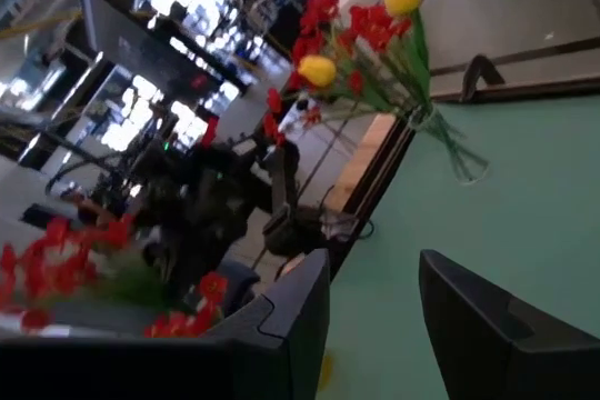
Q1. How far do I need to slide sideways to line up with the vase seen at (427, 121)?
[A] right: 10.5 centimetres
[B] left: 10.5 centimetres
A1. [A]

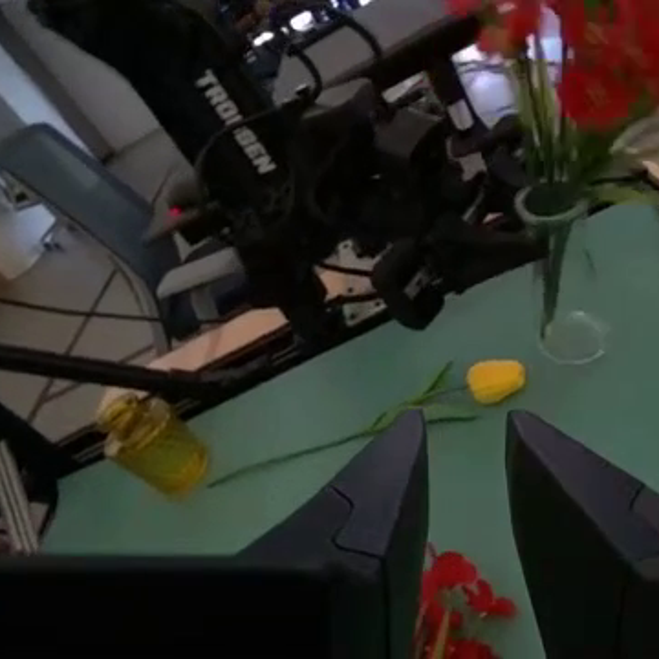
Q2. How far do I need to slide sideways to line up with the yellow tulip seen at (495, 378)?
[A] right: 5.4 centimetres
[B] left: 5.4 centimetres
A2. [A]

